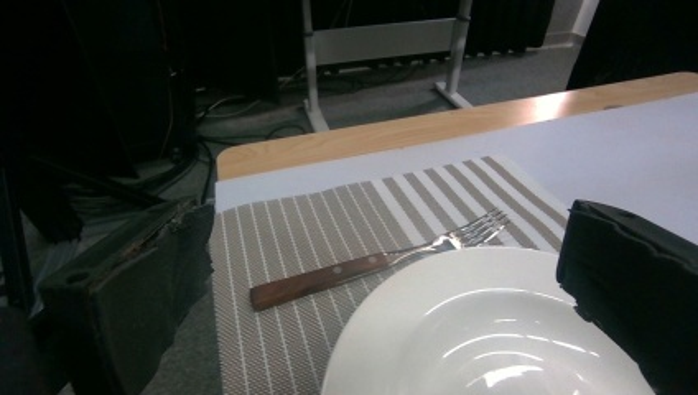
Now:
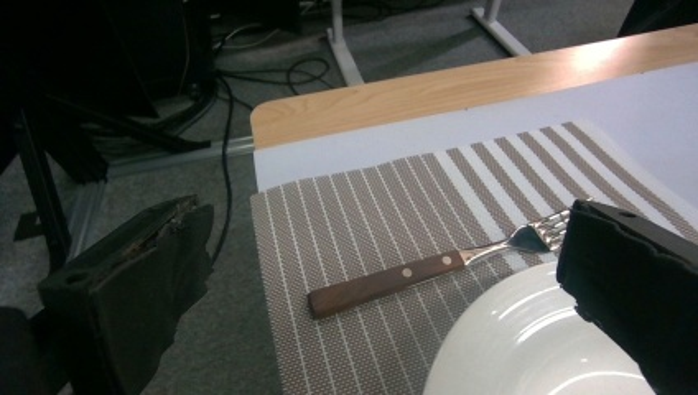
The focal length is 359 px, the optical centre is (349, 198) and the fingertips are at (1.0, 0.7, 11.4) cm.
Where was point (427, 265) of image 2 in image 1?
[355, 264]
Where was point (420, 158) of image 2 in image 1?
[359, 185]
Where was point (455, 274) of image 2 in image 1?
[381, 272]
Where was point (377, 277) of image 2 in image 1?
[312, 274]
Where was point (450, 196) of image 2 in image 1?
[382, 213]
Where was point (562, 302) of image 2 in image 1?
[466, 286]
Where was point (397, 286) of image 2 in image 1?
[328, 282]
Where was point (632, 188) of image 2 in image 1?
[535, 204]
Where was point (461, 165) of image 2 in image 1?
[394, 190]
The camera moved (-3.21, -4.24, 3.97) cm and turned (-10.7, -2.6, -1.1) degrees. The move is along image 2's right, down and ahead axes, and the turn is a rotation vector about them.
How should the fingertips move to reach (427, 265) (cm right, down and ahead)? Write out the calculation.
In image 1: (355, 264)
Lens distortion: small
Without the rotation = (355, 264) rotated by (10.7, 2.6, 1.1) degrees = (371, 197)
Parallax in y = 197 − 265 = -68 px
Pixels from centre = 197 − 198 = -1 px
Depth = (focal length × move down − pixels from centre × move ahead) ÷ parallax = (359 × (-4.24) − (-1) × 3.97) ÷ (-68) = (-1522.16 − (-3.97)) ÷ (-68) = -1518.19 ÷ (-68) = 22.3 cm
Right of the camera = (x − centre x) × depth ÷ focal length = (427 − 349) × 22.3 ÷ 359 = 4.8 cm
Down from the camera = (y − centre y) × depth ÷ focal length = (265 − 198) × 22.3 ÷ 359 = 4.2 cm
Offset = (right, down, depth) − fingertips = (4.8, 4.2, 22.3) − (1.0, 0.7, 11.4) = (3.8, 3.5, 10.9) cm
Would closing now pinch that exact spot? no
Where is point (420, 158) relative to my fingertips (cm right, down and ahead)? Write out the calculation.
In image 1: (359, 185)
Lens distortion: small
Without the rotation = (359, 185) rotated by (10.7, 2.6, 1.1) degrees = (377, 117)
Parallax in x = 377 − 420 = -43 px
Pixels from centre = 377 − 349 = 28 px
Depth = (focal length × move right − pixels from centre × move ahead) ÷ parallax = (359 × (-3.21) − 28 × 3.97) ÷ (-43) = (-1152.39 − 111.16) ÷ (-43) = -1263.55 ÷ (-43) = 29.4 cm
Right of the camera = (x − centre x) × depth ÷ focal length = (420 − 349) × 29.4 ÷ 359 = 5.8 cm
Down from the camera = (y − centre y) × depth ÷ focal length = (158 − 198) × 29.4 ÷ 359 = -3.3 cm
Offset = (right, down, depth) − fingertips = (5.8, -3.3, 29.4) − (1.0, 0.7, 11.4) = (4.8, -4.0, 18.0) cm
Would closing now pinch that exact spot? no
